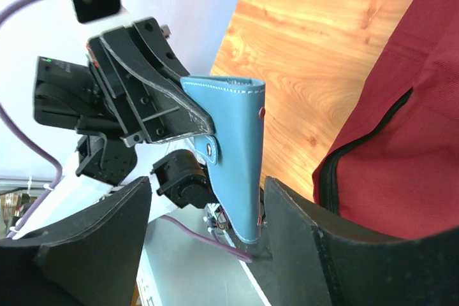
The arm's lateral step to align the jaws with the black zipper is 5.2 in to the right.
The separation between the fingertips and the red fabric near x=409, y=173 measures 7.6 in.
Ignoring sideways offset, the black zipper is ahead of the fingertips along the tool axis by 2.4 in.
